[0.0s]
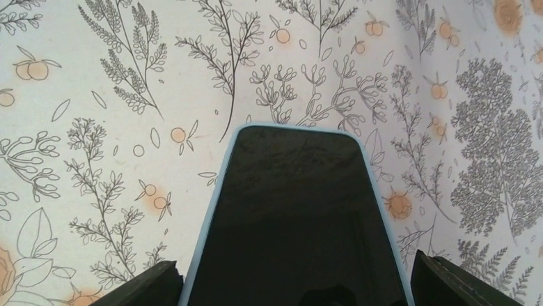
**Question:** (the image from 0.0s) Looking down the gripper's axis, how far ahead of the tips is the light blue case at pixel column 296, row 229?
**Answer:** 25 mm

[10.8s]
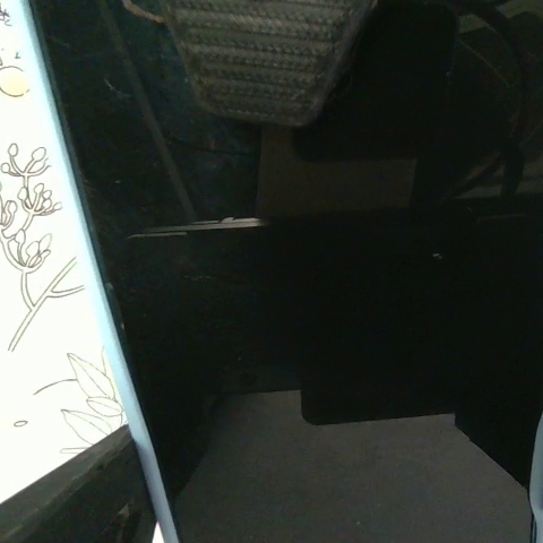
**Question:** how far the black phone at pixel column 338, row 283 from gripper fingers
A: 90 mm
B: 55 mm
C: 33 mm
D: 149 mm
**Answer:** C

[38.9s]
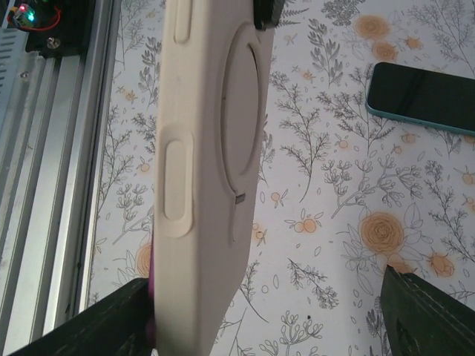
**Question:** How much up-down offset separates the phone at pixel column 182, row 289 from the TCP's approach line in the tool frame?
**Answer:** 15 mm up

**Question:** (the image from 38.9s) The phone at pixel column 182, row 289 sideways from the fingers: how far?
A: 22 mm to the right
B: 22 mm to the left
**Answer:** B

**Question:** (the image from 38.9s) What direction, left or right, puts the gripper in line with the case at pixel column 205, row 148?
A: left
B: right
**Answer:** A

